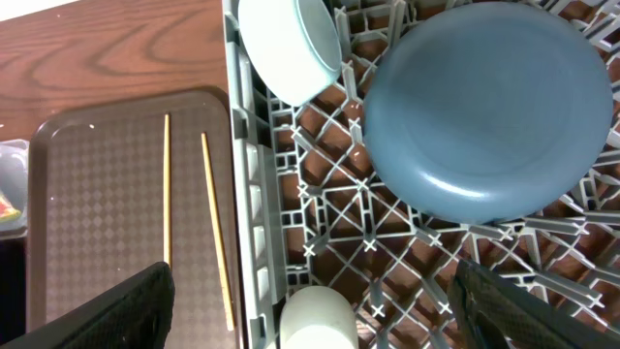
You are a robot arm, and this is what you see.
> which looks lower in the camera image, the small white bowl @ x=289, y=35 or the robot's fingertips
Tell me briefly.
In the camera image, the robot's fingertips appear lower than the small white bowl @ x=289, y=35.
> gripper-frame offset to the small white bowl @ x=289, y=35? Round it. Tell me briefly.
Estimate: 2 cm left, 7 cm up and 20 cm forward.
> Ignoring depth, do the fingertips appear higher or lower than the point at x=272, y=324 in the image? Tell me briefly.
The fingertips are higher in the image.
